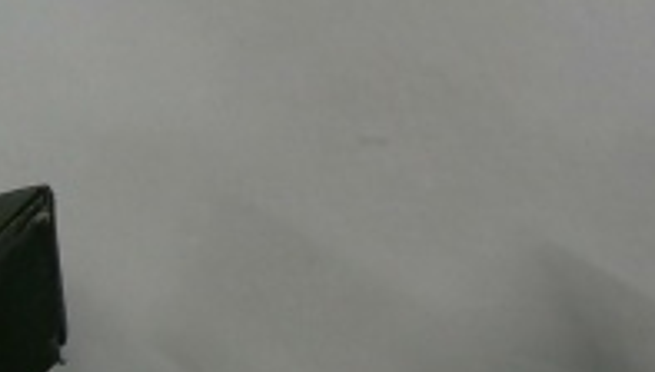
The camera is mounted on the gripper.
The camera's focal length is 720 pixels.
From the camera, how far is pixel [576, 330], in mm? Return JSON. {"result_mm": 133}
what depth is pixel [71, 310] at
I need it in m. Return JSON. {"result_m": 0.130}
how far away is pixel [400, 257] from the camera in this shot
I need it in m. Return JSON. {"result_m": 0.134}
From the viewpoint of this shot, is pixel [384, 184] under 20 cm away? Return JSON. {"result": true}
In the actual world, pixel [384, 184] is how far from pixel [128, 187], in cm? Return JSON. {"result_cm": 4.8}
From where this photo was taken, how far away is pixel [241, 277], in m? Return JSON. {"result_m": 0.132}
